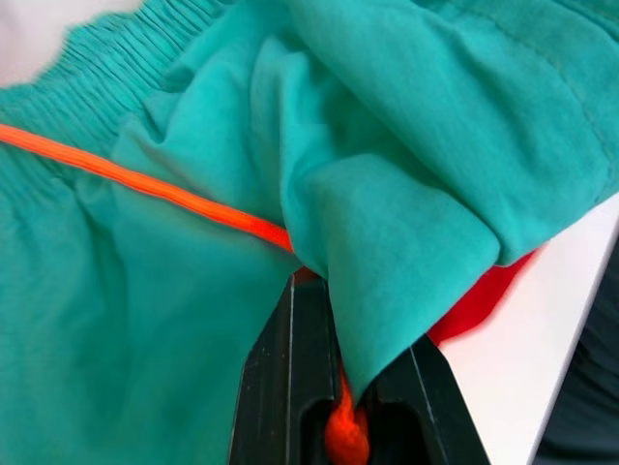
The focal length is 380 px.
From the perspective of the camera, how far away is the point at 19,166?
0.096 m

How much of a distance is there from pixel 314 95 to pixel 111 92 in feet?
0.188

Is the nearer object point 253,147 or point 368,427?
point 368,427

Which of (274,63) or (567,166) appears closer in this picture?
(567,166)

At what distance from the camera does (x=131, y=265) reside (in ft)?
0.329

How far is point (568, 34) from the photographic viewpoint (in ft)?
0.220

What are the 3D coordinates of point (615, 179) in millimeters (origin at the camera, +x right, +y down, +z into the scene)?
(53, -9, 65)

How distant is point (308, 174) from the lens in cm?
7.8

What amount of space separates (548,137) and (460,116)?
0.59 inches

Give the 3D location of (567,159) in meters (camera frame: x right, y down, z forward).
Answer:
(0.044, -0.012, 0.063)

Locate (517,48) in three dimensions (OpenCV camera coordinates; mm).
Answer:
(39, -34, 70)

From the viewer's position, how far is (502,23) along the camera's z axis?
0.074 metres

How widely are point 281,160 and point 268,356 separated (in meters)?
0.041

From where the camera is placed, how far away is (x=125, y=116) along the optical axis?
0.334 ft

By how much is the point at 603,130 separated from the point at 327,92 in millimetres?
53

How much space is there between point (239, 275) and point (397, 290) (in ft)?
0.161

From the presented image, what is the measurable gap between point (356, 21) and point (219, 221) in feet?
0.174

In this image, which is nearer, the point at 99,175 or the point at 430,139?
the point at 430,139

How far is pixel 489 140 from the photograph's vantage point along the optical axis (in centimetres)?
6.6

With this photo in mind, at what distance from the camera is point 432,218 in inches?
2.46

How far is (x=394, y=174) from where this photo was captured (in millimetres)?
69
